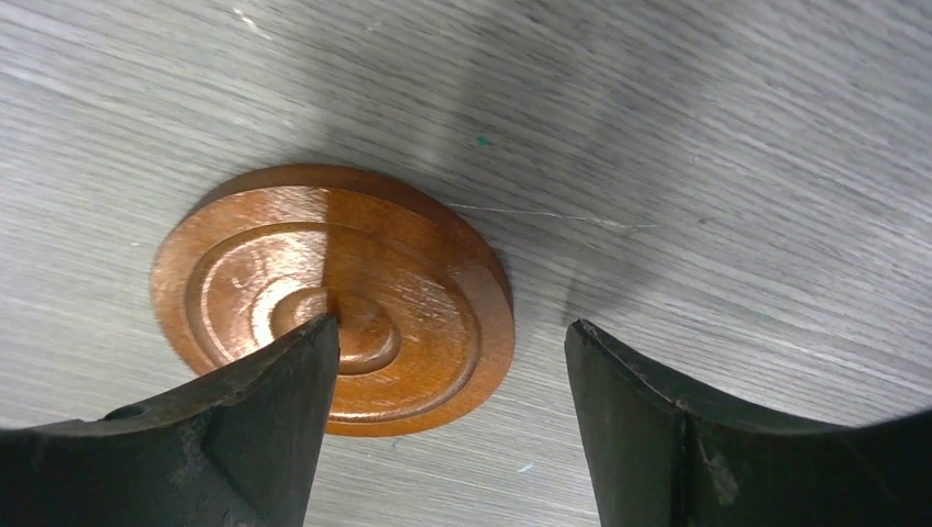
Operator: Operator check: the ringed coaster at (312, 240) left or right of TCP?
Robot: left
